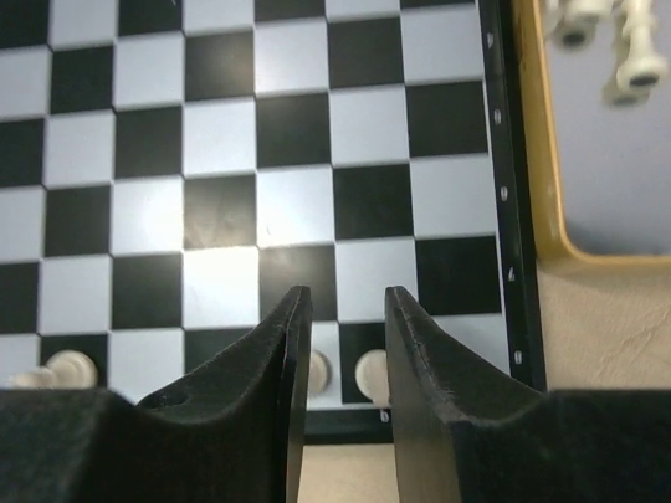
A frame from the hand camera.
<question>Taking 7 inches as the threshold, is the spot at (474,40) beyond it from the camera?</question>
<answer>Yes</answer>
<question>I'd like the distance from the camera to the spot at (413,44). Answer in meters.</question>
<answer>Roughly 0.221 meters from the viewpoint.</answer>
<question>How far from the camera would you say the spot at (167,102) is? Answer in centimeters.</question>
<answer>Maybe 23.3 centimeters.</answer>
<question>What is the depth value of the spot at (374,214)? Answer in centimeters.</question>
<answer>Somewhere near 21.5 centimeters.</answer>
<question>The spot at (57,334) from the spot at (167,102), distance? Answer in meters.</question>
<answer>Roughly 0.108 meters.</answer>
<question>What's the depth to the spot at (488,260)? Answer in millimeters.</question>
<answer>207 millimeters.</answer>
